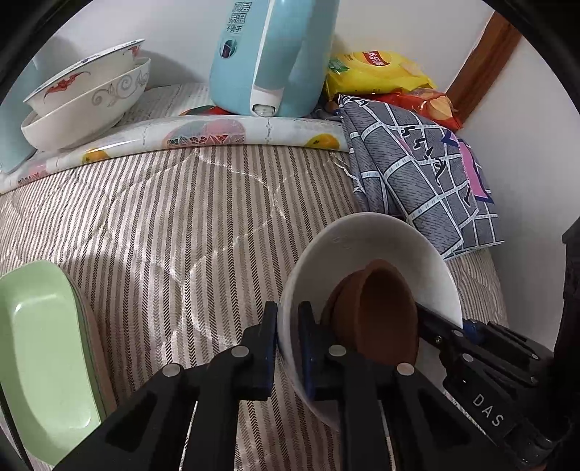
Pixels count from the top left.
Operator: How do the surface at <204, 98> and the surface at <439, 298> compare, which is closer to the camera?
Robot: surface at <439, 298>
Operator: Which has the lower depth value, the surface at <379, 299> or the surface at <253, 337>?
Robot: surface at <253, 337>
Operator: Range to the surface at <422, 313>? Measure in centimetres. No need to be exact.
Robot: 12
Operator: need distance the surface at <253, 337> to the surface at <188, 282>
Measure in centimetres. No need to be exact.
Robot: 8
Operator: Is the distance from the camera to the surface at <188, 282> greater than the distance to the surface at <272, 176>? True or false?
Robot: false
